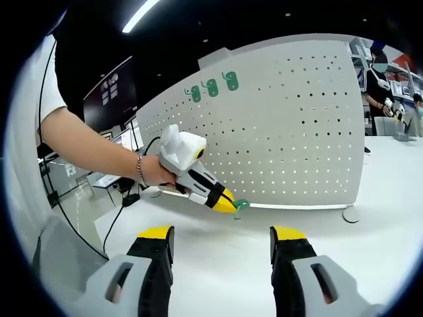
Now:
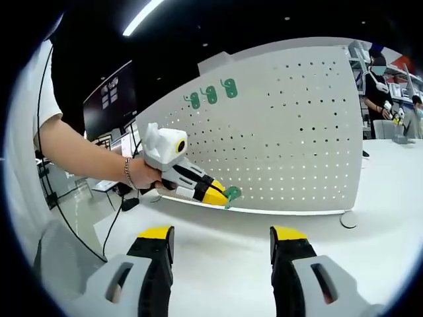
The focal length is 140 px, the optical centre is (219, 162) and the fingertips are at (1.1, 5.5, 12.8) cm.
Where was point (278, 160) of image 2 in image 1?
[280, 154]
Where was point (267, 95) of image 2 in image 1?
[268, 87]
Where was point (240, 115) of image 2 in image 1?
[241, 108]
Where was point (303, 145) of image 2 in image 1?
[305, 138]
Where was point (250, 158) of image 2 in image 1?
[252, 151]
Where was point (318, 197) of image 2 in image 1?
[320, 191]
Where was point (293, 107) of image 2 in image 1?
[294, 100]
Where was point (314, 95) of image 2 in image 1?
[316, 88]
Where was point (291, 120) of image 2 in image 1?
[292, 113]
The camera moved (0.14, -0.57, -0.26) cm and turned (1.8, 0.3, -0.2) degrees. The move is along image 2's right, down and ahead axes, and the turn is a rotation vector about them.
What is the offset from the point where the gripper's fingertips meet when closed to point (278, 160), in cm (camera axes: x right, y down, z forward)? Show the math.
Same point in image 1: (280, 154)
Lens distortion: small
Without the rotation = (280, 154) rotated by (-1.8, -0.3, 0.2) degrees = (279, 159)
Shift in x = 279 - 278 = 1 px, too small to triangulate
Depth by eye ≈ 27.9 cm
Right of the camera ≈ 12.6 cm
Down from the camera ≈ -0.3 cm
From the fingertips = (right, down, depth) - fingertips = (12.6, -0.3, 27.9) - (1.1, 5.5, 12.8) = (11.5, -5.8, 15.1) cm
Between the fingers? no
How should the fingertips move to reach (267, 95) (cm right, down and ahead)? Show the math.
Same point in image 1: (268, 87)
Lens distortion: too large to triangulate
Depth by eye ≈ 24.5 cm
Right of the camera ≈ 9.6 cm
Down from the camera ≈ -13.3 cm
From the fingertips = (right, down, depth) - fingertips = (9.6, -13.3, 24.5) - (1.1, 5.5, 12.8) = (8.5, -18.8, 11.7) cm
Between the fingers? no
